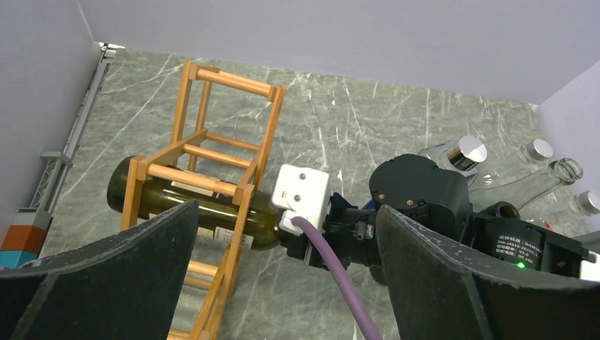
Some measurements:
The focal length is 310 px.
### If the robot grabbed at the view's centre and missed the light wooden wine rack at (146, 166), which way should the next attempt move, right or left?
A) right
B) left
B)

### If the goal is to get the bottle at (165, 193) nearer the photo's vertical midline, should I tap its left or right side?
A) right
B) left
B)

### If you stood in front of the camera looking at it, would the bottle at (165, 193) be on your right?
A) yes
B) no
A)

